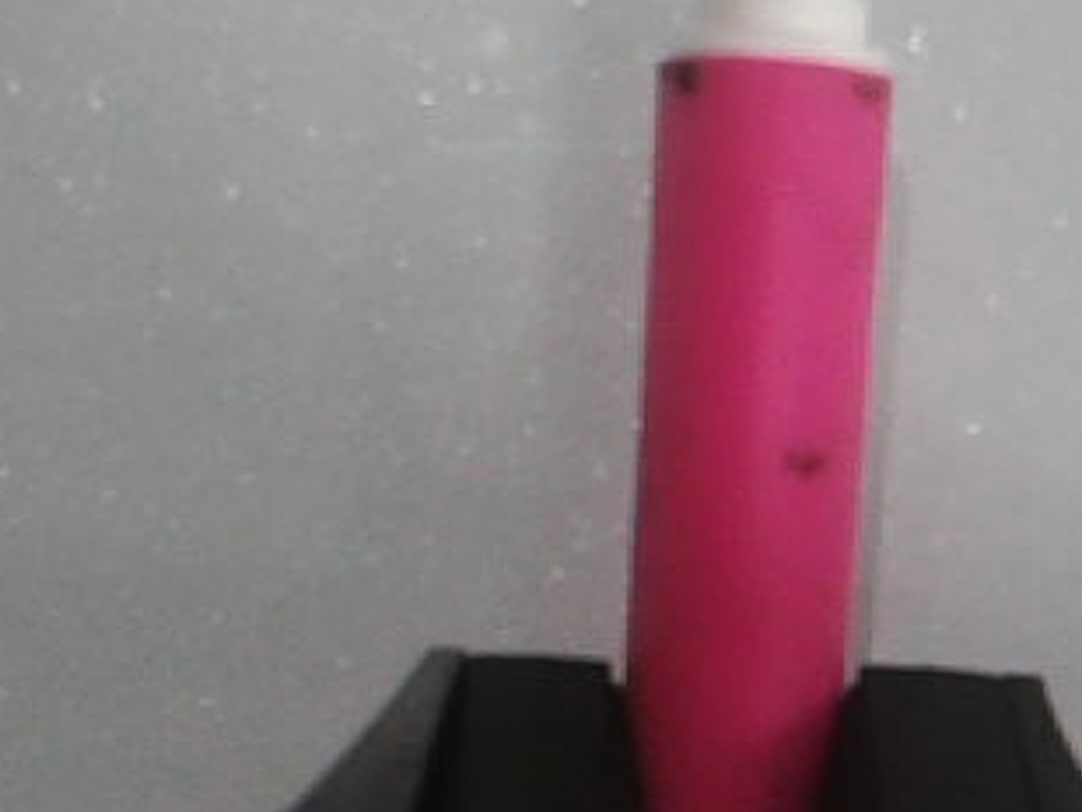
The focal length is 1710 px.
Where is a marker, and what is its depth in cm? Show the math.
Pixel: (775, 106)
Opposite edges: (627, 649), (847, 662)
Span in the image = √((847 - 627)² + (662 - 649)²) = 220 px
Physical span ≈ 1.4 cm
Distance = focal length · physical span / span in the image = 1710 · 1.4 / 220 = 10.9 cm
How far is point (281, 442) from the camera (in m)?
0.127
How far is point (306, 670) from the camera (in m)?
0.129
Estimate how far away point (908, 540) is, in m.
0.130
